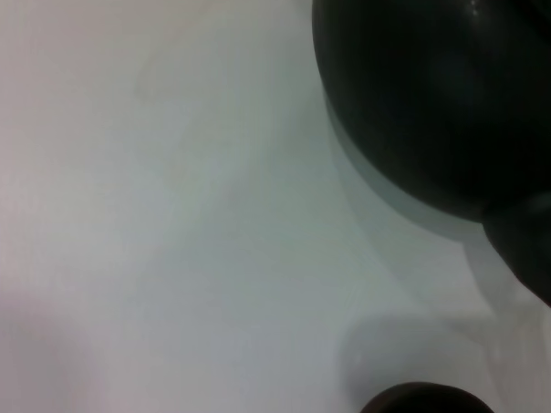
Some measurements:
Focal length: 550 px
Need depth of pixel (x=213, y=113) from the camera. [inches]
8.3 inches
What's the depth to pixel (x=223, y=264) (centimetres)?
20.0 centimetres
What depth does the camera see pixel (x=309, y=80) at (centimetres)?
21.9 centimetres
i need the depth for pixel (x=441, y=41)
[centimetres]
13.6 centimetres
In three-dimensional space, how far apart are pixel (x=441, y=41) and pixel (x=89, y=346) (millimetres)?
145 millimetres
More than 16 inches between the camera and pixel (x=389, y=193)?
no
